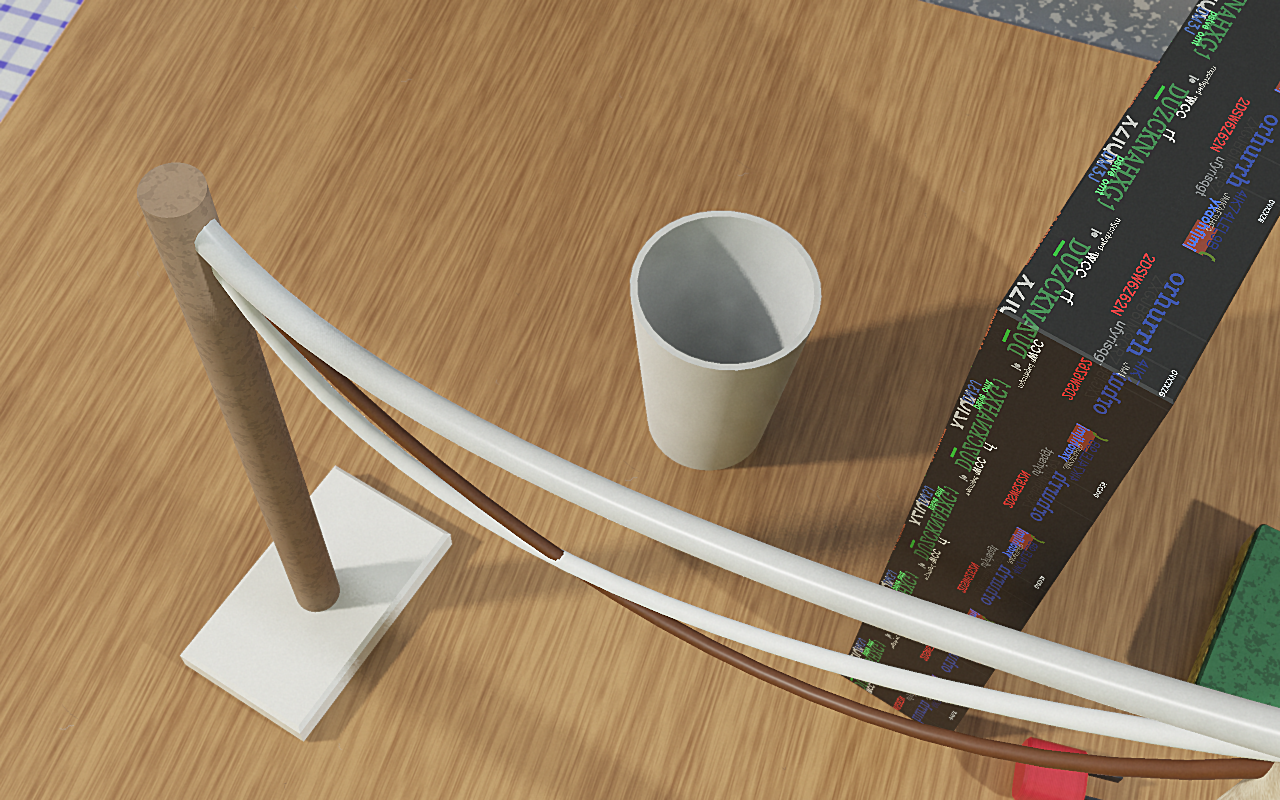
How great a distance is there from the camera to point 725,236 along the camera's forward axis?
69.7 cm

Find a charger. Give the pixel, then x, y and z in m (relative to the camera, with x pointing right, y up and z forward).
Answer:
(1052, 780), at (0.173, -0.160, 0.659)

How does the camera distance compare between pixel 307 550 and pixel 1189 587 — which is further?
pixel 1189 587

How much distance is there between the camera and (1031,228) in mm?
832

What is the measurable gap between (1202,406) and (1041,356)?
37.3 centimetres

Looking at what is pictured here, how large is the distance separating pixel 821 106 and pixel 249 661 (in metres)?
0.430

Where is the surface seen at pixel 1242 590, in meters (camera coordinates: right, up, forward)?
(0.271, -0.086, 0.704)

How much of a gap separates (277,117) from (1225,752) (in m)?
0.640

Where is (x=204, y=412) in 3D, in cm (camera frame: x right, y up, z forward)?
(-21.1, -0.6, 75.8)

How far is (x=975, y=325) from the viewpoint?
0.800 metres

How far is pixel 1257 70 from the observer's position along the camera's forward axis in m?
0.490

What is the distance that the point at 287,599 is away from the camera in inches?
27.41

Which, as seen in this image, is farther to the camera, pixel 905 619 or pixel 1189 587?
pixel 1189 587

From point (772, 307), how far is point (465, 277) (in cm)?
17.4

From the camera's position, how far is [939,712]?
0.672 meters

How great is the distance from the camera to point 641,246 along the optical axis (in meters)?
0.817

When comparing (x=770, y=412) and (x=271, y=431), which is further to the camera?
(x=770, y=412)

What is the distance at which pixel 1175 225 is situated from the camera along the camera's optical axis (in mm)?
459

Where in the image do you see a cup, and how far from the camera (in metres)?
(721,317), 0.743 metres
